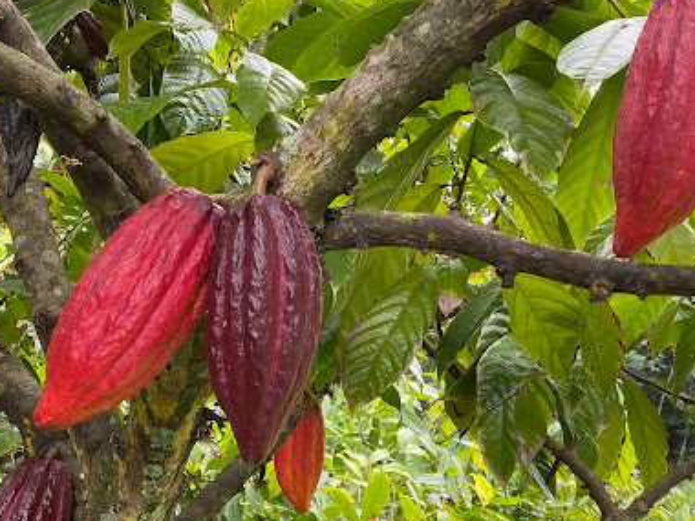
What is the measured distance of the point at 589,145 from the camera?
3.03ft

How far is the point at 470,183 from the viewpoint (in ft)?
5.60

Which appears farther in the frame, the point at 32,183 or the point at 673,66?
the point at 32,183

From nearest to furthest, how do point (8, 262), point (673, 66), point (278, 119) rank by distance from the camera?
point (673, 66), point (278, 119), point (8, 262)

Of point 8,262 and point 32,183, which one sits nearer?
point 32,183

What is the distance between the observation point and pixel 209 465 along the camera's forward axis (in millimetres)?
2244

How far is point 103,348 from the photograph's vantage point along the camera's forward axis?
2.02 ft

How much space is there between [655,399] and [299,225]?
12.6 m

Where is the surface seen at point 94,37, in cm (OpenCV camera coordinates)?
(-42, -37, 141)

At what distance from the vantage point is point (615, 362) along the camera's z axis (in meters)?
1.05

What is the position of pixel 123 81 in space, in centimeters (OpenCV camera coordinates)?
(-31, -25, 119)

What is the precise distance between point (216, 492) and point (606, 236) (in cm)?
67

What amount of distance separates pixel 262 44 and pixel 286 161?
38.2 inches

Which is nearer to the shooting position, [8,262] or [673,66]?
[673,66]

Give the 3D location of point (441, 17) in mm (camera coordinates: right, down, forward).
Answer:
(85, -220, 755)

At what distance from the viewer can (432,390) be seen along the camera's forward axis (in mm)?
3006

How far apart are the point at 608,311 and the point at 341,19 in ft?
1.70

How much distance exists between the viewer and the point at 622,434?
1644 mm

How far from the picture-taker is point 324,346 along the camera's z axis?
1231 millimetres

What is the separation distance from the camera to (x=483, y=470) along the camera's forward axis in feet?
10.5

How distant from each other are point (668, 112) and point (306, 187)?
1.06ft

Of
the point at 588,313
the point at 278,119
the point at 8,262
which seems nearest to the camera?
the point at 278,119

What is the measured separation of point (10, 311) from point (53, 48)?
2.02 feet
